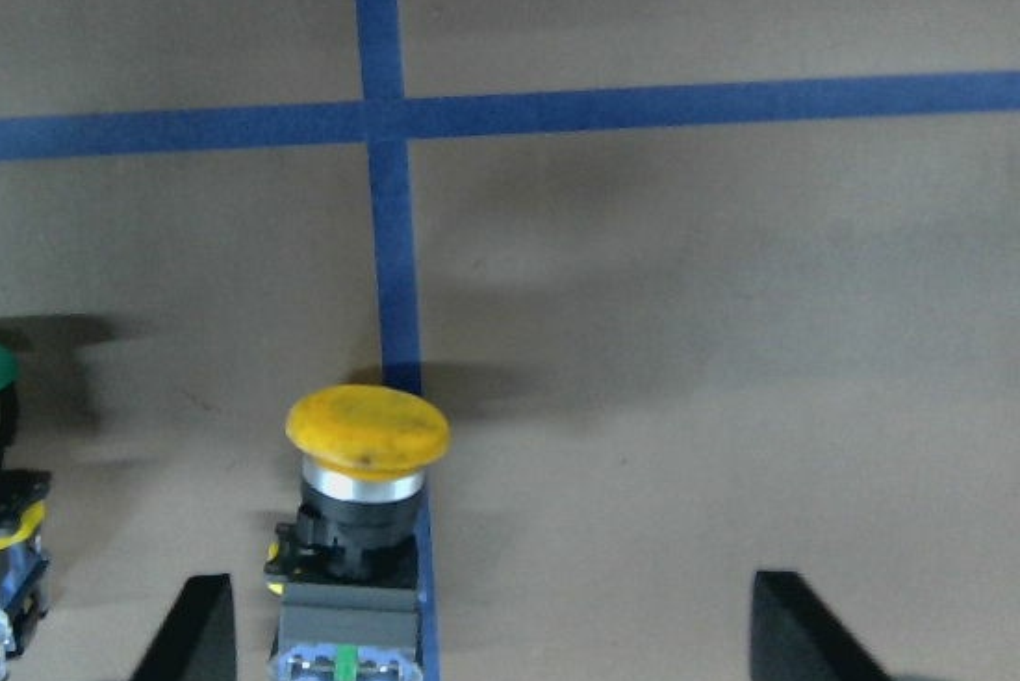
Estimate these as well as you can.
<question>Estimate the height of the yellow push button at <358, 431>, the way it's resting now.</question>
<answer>Roughly 3.5 cm.</answer>
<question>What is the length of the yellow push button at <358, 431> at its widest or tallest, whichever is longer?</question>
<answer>Roughly 3.8 cm.</answer>
